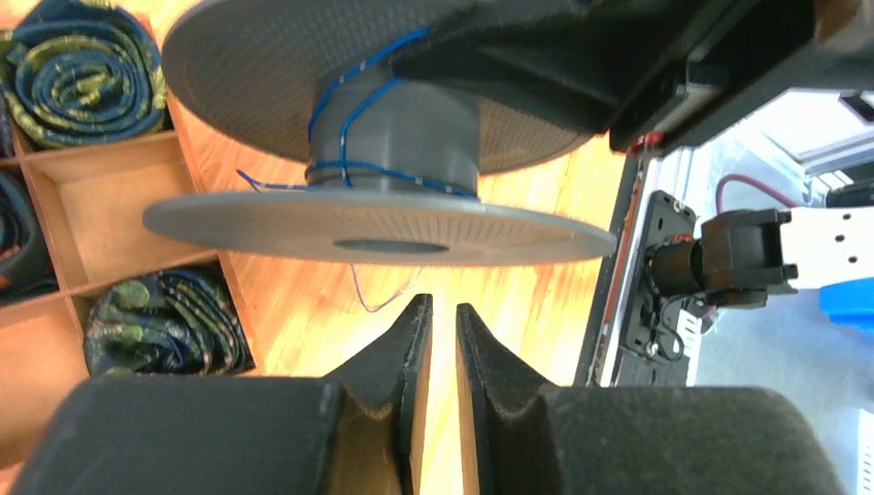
Right now, the dark grey round spool at <413, 131> is 3 inches from the gripper tips.
The axial distance from the jaws to the dark grey perforated spool at <256, 56> is 3 inches.
The lateral move that lines the hand up with the dark grey perforated spool at <256, 56> is 3 inches left.
